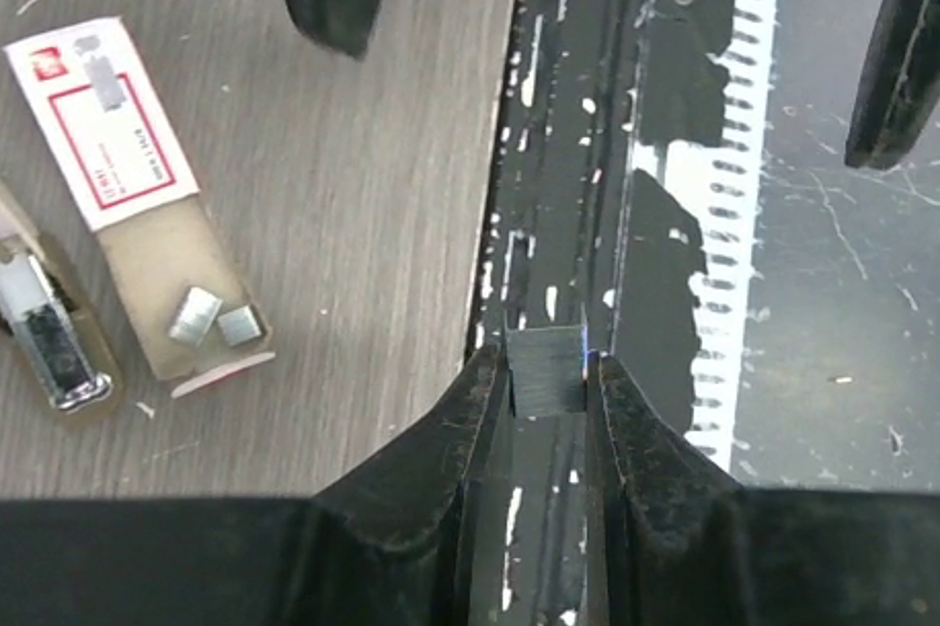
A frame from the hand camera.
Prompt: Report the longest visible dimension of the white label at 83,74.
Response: 7 centimeters

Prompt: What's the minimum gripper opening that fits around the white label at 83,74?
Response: 4 centimeters

